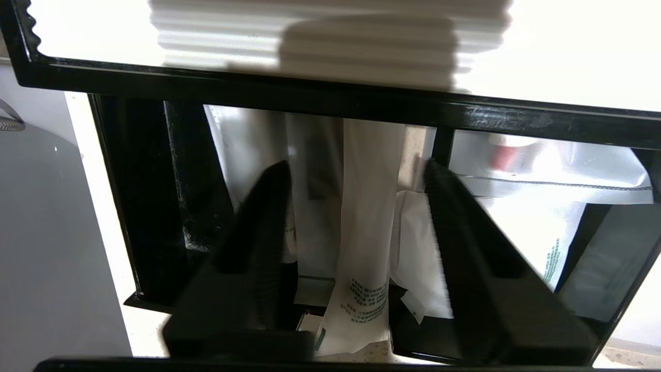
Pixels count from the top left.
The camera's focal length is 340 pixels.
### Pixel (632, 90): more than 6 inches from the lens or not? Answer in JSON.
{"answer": false}

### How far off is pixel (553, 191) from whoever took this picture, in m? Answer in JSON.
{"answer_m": 0.130}

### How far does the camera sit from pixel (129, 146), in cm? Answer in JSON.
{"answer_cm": 13.9}

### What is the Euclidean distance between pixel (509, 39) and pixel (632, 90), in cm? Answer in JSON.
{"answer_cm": 3.3}

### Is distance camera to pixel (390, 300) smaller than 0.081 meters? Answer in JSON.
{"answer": false}

